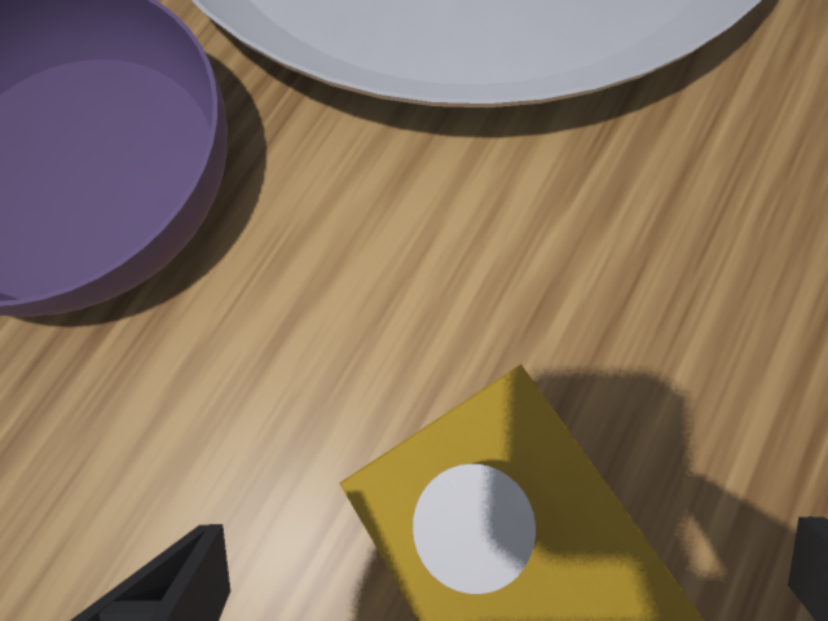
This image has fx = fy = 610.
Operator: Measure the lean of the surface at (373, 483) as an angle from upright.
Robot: 90 degrees
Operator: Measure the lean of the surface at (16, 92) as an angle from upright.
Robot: 89 degrees
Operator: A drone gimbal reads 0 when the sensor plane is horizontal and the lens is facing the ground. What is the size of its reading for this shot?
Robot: 18 degrees
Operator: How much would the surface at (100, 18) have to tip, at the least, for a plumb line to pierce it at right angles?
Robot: 73 degrees
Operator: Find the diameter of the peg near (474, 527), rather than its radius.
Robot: 0.021 metres
